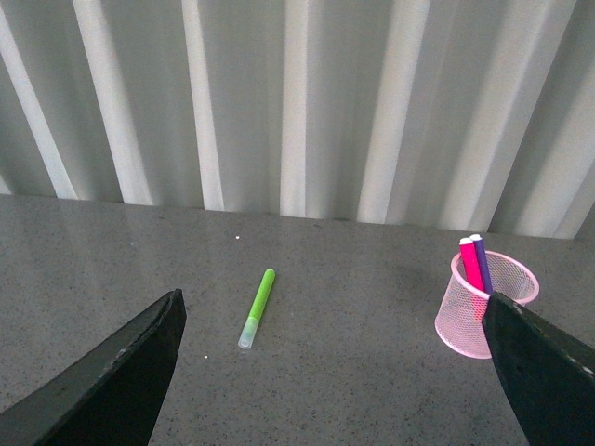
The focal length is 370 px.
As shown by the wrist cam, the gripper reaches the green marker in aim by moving down.
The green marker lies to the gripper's left.
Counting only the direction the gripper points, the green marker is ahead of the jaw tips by 0.256 m.
